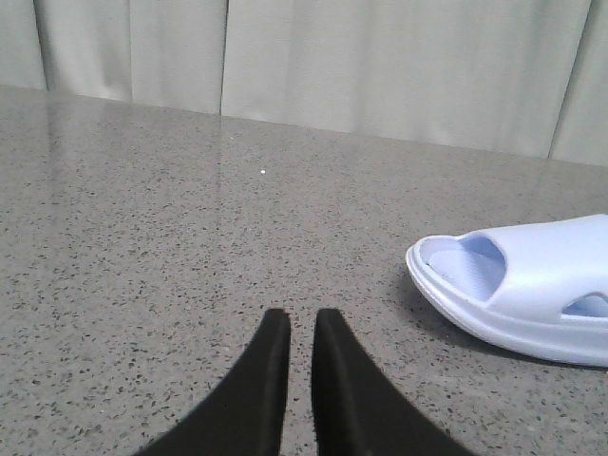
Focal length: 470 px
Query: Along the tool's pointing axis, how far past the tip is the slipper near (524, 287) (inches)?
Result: 4.3 in
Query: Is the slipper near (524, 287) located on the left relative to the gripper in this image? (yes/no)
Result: no
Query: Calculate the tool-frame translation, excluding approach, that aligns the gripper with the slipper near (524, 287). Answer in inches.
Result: 4.4 in right, 1.9 in down
